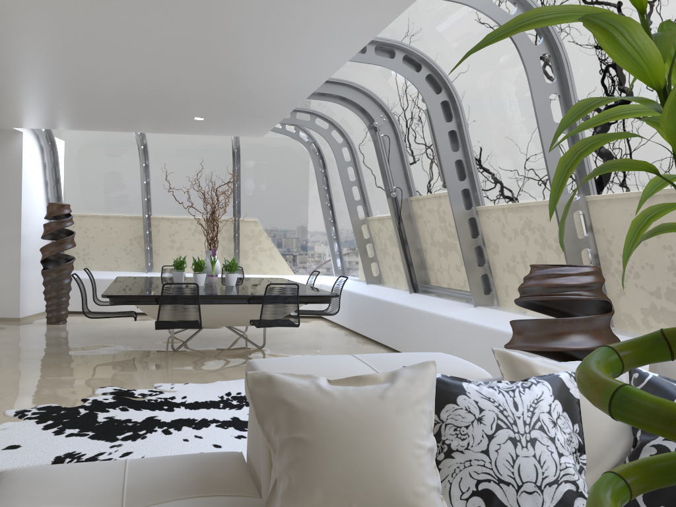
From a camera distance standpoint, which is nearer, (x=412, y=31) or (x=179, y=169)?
(x=412, y=31)

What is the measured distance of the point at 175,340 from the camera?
7.65m

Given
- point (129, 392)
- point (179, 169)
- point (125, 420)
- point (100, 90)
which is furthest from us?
point (179, 169)

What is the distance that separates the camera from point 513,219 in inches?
209

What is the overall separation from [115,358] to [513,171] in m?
4.60

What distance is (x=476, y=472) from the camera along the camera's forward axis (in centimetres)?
169

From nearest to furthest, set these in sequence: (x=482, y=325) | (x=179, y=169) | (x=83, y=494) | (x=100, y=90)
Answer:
(x=83, y=494), (x=482, y=325), (x=100, y=90), (x=179, y=169)

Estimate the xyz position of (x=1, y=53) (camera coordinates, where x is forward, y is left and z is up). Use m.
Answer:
(5.08, 2.92, 1.74)

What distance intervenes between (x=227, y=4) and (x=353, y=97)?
324 cm

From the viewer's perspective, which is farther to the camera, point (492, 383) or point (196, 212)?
point (196, 212)

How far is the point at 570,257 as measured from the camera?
4.41 m

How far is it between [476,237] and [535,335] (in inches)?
99.5

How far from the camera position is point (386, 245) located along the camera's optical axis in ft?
27.4

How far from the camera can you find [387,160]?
23.5 ft

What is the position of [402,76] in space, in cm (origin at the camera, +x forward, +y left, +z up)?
(563, -62, 171)

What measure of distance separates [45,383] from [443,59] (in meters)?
4.69

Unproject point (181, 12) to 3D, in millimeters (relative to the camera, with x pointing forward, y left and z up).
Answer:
(4069, 1085, 1672)

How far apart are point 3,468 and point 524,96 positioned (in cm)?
451

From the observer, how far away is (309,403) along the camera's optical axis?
1.70 m

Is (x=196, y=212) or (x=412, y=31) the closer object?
(x=412, y=31)

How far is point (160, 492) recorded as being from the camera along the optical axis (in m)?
1.97

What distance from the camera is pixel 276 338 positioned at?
8.08 metres

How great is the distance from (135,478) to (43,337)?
6.45 m
